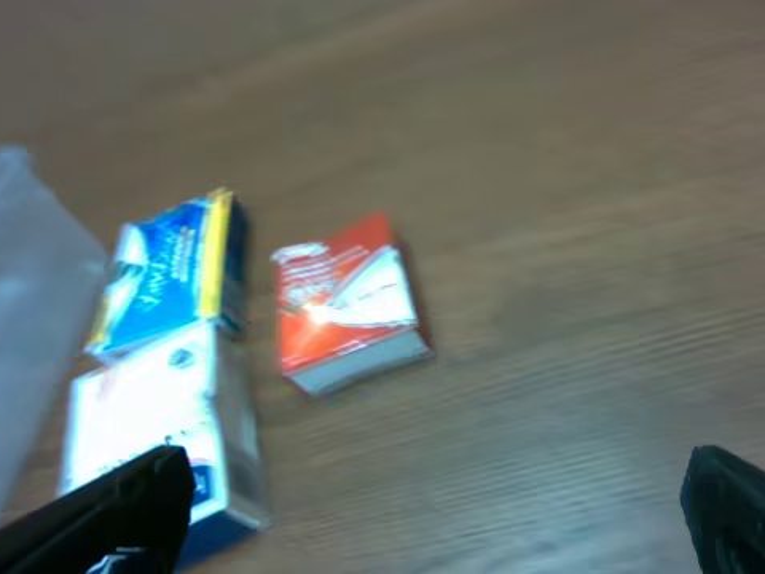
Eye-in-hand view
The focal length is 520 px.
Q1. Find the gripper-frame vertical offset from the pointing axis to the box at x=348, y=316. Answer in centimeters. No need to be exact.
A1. down by 5 centimeters

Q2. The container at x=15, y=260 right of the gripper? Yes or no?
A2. no

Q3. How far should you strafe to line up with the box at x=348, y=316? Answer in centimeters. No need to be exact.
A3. left by 4 centimeters

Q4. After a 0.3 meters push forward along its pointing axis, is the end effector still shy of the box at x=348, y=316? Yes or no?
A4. no

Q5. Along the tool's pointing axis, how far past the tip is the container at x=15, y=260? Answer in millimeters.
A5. approx. 222 millimeters

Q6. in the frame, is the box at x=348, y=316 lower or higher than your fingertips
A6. higher

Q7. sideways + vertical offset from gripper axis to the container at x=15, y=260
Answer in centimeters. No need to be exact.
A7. left by 26 centimeters and down by 5 centimeters

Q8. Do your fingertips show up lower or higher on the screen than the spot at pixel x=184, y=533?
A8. higher

